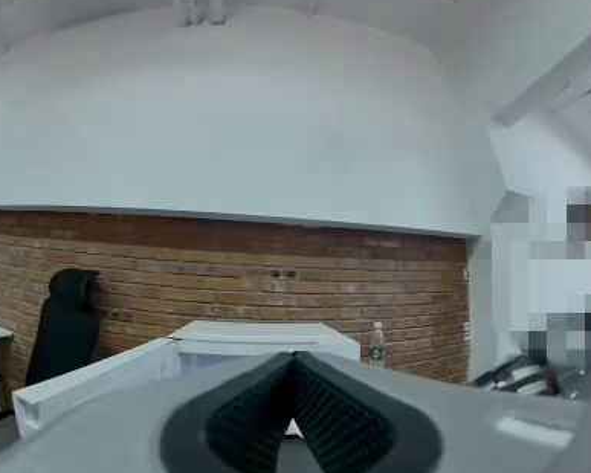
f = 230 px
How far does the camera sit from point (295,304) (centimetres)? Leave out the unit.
99.8
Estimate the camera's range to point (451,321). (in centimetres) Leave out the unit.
109.2
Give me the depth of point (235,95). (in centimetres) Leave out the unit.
106.1
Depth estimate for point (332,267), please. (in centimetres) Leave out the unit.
106.3
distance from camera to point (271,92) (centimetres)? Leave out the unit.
109.5
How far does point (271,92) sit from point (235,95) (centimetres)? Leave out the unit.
18.2
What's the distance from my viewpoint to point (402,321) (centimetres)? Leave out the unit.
105.0
